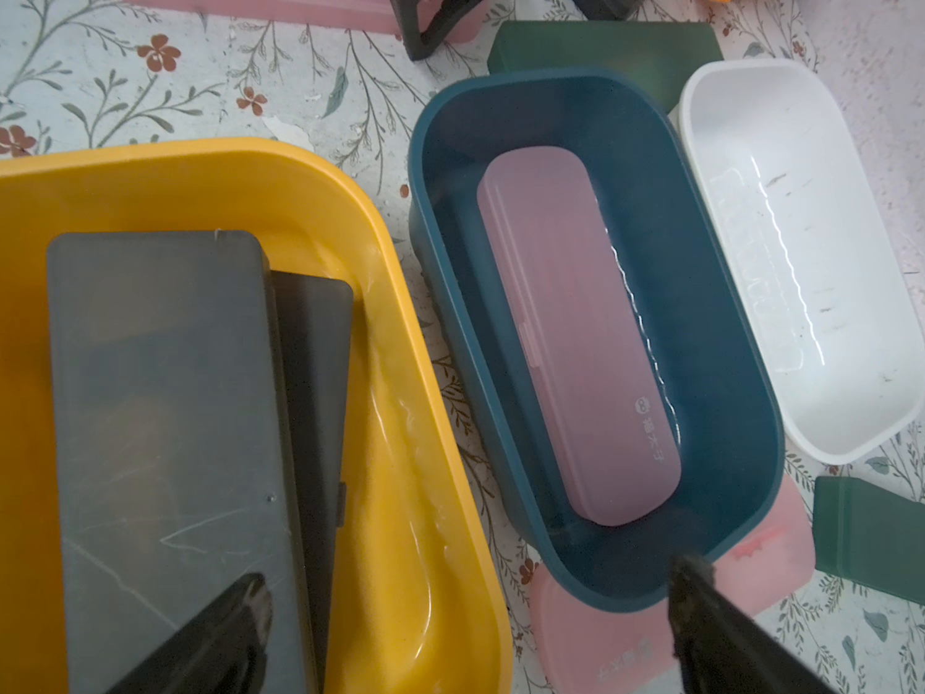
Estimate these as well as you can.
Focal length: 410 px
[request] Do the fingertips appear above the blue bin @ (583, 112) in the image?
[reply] No
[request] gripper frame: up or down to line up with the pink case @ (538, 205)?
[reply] up
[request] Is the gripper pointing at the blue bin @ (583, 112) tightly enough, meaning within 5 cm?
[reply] No
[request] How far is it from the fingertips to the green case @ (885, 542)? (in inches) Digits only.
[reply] 15.4
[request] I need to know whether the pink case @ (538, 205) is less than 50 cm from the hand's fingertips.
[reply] Yes
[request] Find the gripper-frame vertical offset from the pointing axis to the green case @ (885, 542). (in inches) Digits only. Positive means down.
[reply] 6.6
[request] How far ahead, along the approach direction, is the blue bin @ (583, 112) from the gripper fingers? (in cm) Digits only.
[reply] 22.5
